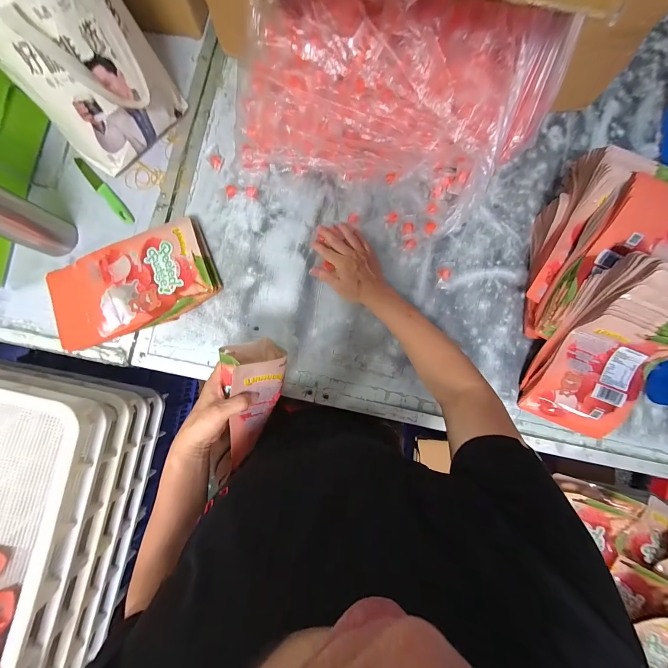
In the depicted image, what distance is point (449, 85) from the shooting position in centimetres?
43.9

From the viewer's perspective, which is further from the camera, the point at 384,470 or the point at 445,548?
the point at 384,470

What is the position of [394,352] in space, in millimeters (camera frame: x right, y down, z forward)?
(116, 36, 538)

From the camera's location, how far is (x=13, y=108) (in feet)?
1.728

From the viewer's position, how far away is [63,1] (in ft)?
1.153

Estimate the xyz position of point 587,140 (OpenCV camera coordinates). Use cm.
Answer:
(51.4, -39.2, 57.4)

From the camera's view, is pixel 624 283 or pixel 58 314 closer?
pixel 624 283

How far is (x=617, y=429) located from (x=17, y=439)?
3.555 ft

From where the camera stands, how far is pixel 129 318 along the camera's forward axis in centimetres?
53.2

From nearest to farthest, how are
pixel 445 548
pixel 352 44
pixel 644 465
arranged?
pixel 445 548
pixel 352 44
pixel 644 465

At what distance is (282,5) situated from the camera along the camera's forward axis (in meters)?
0.456

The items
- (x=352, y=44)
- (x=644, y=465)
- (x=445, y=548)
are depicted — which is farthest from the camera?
(x=644, y=465)

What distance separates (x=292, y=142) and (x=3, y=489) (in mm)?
810

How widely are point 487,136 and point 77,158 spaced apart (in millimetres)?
785

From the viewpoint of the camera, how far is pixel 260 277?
0.561 meters

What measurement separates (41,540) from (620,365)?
979mm

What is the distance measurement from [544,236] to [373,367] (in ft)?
1.312

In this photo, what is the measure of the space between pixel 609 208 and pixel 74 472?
100.1 centimetres

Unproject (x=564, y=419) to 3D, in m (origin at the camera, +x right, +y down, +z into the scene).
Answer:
(0.422, 0.156, 0.518)

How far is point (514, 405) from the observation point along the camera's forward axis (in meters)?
0.530

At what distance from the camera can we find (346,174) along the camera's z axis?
560 mm

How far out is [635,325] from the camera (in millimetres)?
430

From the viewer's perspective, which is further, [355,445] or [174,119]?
[174,119]
